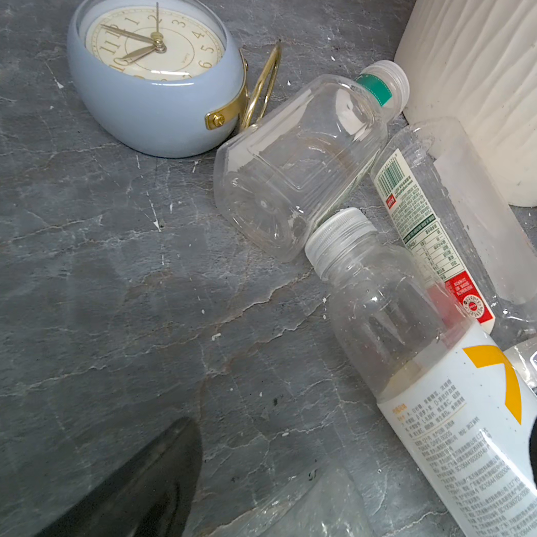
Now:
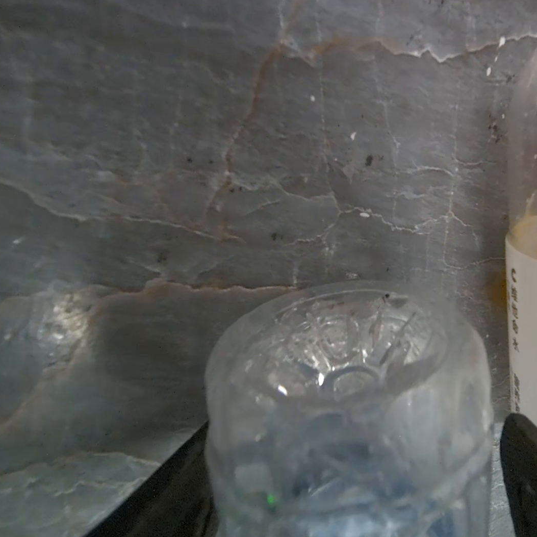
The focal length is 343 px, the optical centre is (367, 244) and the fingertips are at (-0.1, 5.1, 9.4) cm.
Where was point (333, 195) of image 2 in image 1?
[261, 433]
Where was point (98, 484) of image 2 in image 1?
out of view
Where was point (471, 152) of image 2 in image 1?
[336, 360]
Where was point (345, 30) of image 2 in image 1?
[238, 348]
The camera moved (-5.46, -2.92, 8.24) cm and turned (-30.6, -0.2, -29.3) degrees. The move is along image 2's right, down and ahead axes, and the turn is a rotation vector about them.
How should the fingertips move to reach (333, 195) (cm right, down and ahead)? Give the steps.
In image 1: (261, 433)
Lens distortion: small
With the camera's turn undone = (261, 433) rotated by (30.6, 0.2, 29.3) degrees = (244, 174)
Shift in x = 244 - 333 = -89 px
Pixels from centre = 244 - 367 = -123 px
Depth = (focal length · move right - pixels from centre · move ahead) / shift = (343 · (-5.46) - (-123) · 8.24) / (-89) = (-1872.78 - (-1013.52)) / (-89) = -859.26 / (-89) = 9.7 cm
Right of the camera = (x - centre x) · depth / focal length = (333 - 367) · 9.7 / 343 = -1.0 cm
Down from the camera = (y - centre y) · depth / focal length = (195 - 244) · 9.7 / 343 = -1.4 cm
From the fingertips = (right, down, depth) - fingertips = (-1.0, -1.4, 9.7) - (-0.1, 5.1, 9.4) = (-0.9, -6.5, 0.3) cm
If I closed now, would that point be between the fingertips? no
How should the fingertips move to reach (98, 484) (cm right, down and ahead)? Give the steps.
In image 1: out of view, so can't triangulate
Depth by eye ≈ 9.4 cm
Right of the camera ≈ -7.4 cm
Down from the camera ≈ 6.2 cm
From the fingertips = (right, down, depth) - fingertips = (-7.4, 6.2, 9.4) - (-0.1, 5.1, 9.4) = (-7.3, 1.1, 0.0) cm
If I closed now, would that point be between the fingertips? no
